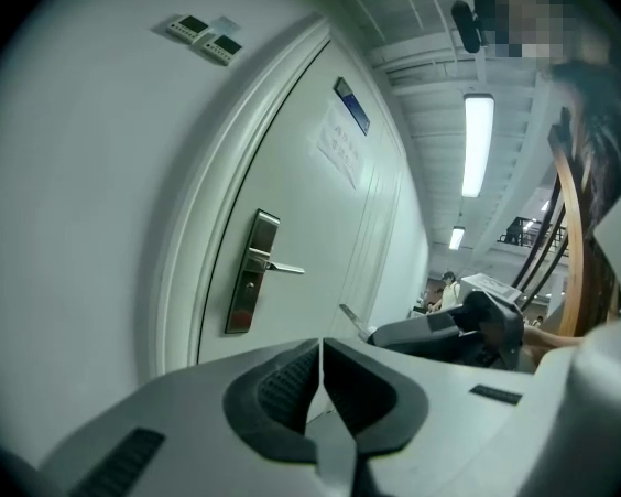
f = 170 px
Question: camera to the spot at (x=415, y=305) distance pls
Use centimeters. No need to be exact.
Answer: 274

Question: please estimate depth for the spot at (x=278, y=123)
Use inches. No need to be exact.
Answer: 16

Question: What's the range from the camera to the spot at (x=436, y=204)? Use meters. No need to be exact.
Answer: 2.17

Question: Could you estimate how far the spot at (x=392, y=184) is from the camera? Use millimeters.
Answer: 1036

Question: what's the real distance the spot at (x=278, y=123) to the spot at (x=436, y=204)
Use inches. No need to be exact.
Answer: 107

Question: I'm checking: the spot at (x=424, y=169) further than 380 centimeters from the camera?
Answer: No

